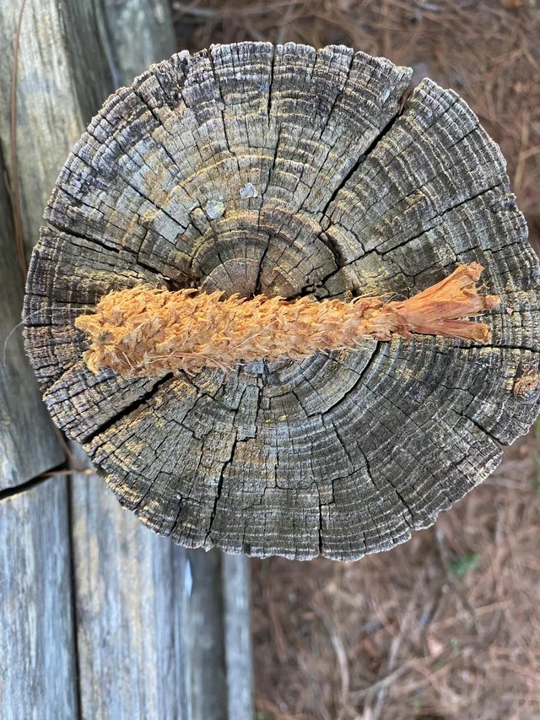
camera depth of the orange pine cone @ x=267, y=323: 20 centimeters
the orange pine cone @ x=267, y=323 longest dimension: 12 centimeters
